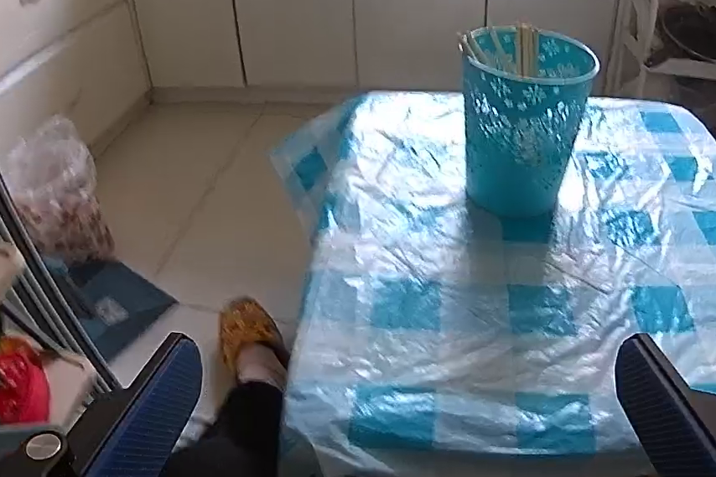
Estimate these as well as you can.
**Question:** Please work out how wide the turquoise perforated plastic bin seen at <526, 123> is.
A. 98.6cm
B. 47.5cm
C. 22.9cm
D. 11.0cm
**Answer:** D

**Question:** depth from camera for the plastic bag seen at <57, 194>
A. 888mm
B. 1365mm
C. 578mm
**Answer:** A

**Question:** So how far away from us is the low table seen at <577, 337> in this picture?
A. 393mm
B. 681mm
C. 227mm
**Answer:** A

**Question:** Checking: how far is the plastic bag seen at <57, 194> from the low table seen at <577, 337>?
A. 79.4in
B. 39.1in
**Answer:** B

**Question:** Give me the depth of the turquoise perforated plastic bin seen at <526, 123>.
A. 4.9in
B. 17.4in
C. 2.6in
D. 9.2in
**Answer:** B

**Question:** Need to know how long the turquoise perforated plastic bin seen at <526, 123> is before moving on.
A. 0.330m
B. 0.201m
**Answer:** B

